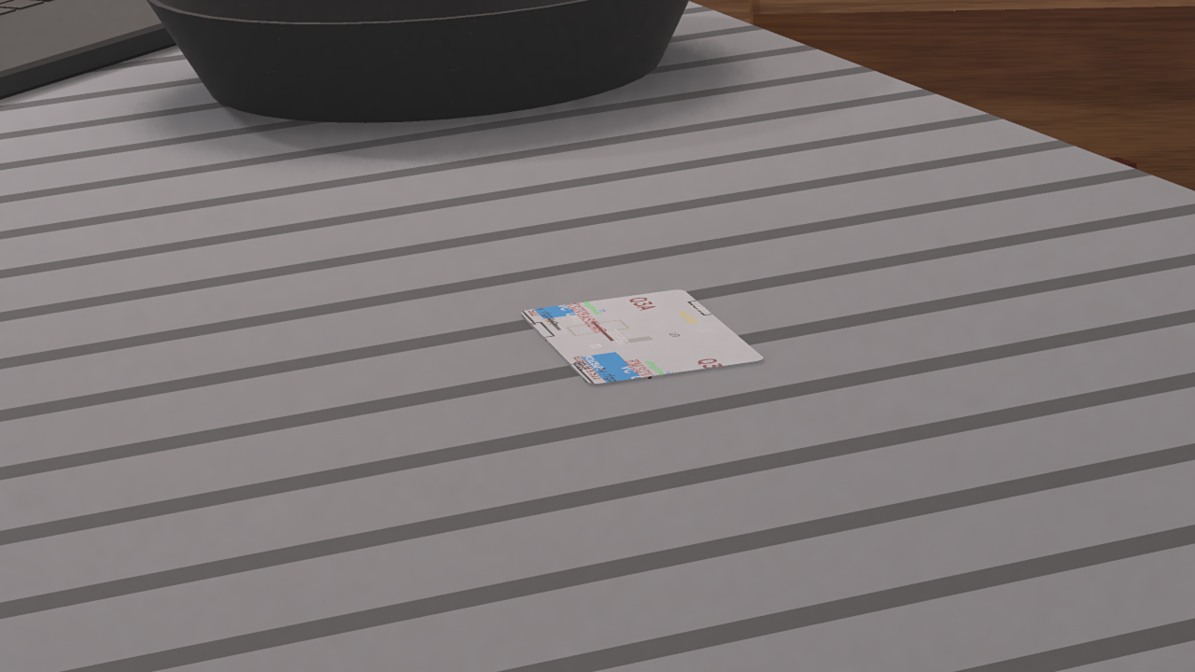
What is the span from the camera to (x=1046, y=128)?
2.784 m

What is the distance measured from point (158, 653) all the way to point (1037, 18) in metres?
2.041

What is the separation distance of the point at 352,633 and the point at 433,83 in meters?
0.547

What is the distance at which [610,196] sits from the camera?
3.940 ft

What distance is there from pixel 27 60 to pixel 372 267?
37.4 cm

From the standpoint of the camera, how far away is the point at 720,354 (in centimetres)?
100.4

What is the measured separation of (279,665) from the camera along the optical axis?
789 mm

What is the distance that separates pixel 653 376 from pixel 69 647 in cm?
23.8

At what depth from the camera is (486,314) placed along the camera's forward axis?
1065 mm

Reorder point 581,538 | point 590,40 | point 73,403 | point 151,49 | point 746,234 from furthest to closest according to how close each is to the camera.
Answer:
point 151,49 → point 590,40 → point 746,234 → point 73,403 → point 581,538

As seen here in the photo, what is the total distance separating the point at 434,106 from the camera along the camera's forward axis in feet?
4.374

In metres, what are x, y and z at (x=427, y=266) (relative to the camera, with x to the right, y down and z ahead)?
(-0.057, -0.023, 1.125)

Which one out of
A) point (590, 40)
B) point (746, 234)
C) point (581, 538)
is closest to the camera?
point (581, 538)

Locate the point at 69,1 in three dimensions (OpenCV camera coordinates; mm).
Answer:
(-248, -157, 1577)

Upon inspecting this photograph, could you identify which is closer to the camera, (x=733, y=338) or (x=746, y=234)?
(x=733, y=338)

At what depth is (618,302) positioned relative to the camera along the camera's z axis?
3.492ft

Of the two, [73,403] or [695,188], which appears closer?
[73,403]

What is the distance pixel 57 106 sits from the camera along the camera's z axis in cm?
140.8

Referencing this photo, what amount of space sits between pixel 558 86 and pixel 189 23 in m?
0.151

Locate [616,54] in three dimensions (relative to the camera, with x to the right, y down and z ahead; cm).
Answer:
(0.8, -11.4, 135.7)

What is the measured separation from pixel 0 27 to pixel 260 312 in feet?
1.600

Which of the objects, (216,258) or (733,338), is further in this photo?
(216,258)

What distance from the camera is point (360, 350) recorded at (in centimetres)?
103.4
